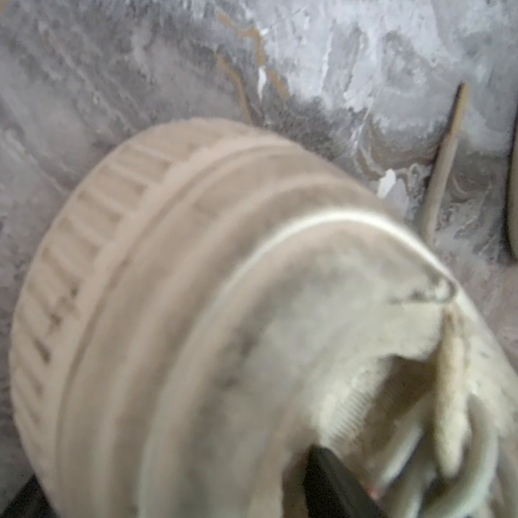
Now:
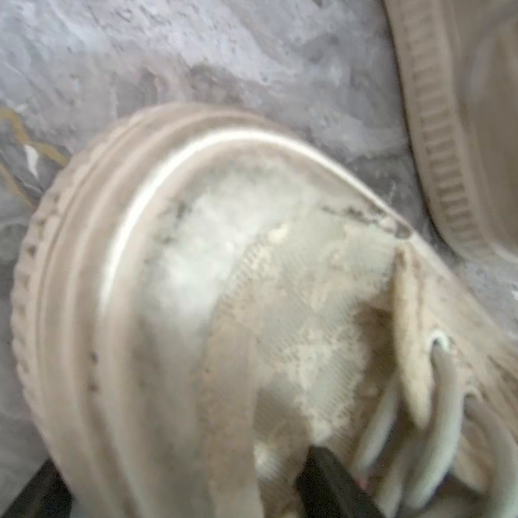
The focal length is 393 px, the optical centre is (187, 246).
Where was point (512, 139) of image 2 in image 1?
out of view
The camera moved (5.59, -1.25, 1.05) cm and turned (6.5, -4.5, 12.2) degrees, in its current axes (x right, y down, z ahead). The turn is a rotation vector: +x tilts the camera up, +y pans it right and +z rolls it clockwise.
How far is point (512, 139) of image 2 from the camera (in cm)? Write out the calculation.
Match in image 1: out of view, so can't triangulate
Depth by eye ~ 12.6 cm
